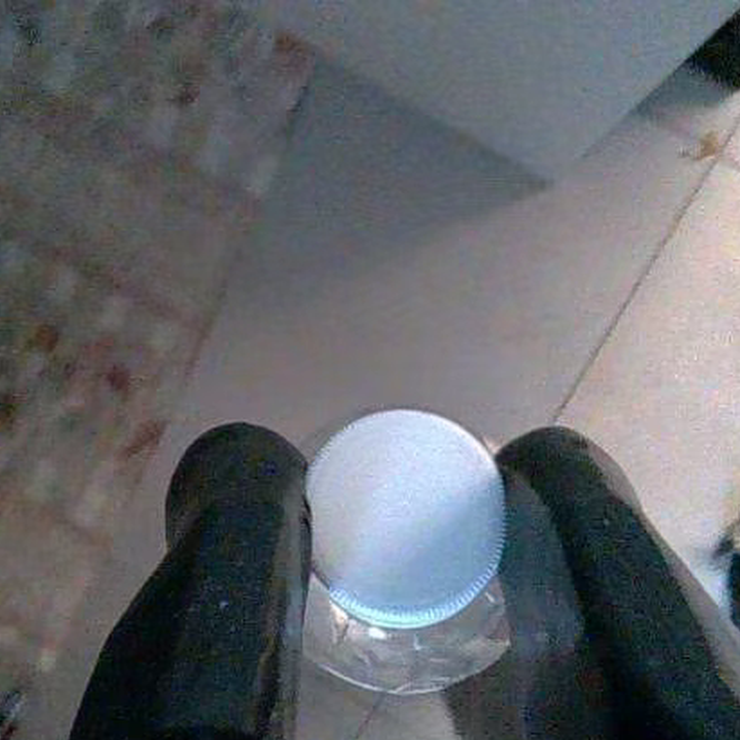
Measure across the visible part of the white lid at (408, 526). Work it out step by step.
Physical size ≈ 2.9 cm
Edge pixels: (397, 411), (418, 624)
Apparent size = √((418 - 397)² + (624 - 411)²) = 214 px
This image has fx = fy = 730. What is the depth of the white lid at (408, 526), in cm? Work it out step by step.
Distance = focal length × physical size / apparent size = 730 × 2.9 / 214 = 9.9 cm
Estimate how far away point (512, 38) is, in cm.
39.9
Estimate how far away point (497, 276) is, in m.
0.62
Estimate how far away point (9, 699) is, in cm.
71.0
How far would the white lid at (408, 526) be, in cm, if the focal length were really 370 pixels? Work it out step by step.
Distance = focal length × physical size / apparent size = 370 × 2.9 / 214 = 5.0 cm
